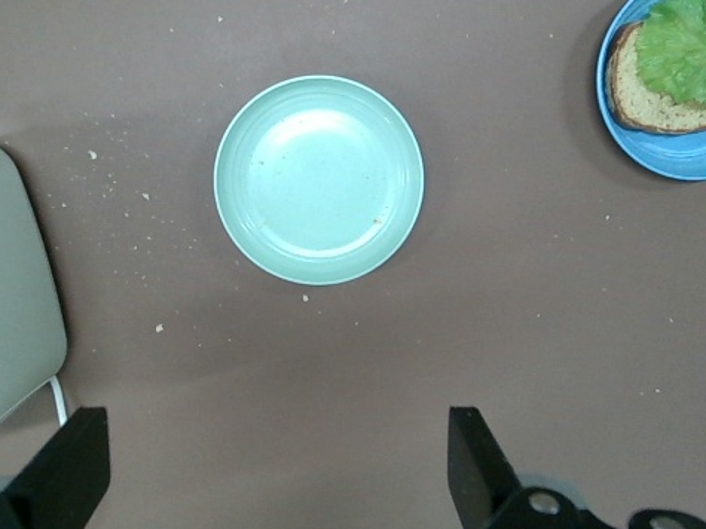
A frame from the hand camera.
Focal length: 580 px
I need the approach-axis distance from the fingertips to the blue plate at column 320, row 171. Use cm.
39.8cm
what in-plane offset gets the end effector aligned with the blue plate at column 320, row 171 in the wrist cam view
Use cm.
right: 1.3cm, then up: 5.6cm
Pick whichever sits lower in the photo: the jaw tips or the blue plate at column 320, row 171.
the jaw tips
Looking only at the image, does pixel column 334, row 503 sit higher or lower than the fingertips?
lower
